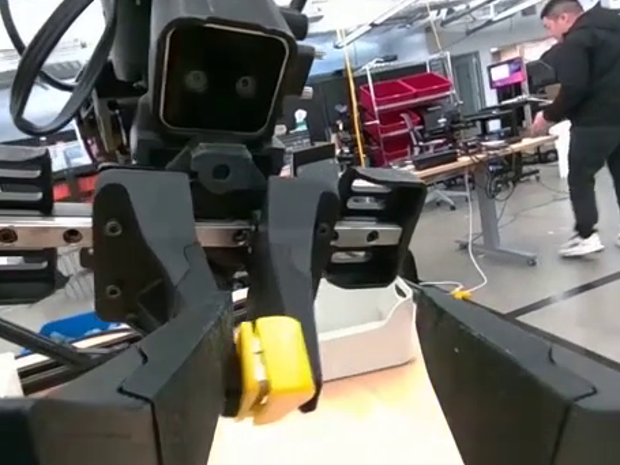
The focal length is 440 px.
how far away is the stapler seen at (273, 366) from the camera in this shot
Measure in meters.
The stapler seen at (273, 366) sits about 0.104 meters away.
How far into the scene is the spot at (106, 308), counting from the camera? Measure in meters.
Somewhere near 0.150 meters.
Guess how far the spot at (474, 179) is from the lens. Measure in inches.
About 122.4 inches from the camera.
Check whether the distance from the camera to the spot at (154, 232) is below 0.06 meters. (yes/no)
no
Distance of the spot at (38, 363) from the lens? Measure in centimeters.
Approximately 67.1 centimeters.
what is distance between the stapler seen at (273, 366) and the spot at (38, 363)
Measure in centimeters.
They're about 73.0 centimeters apart.
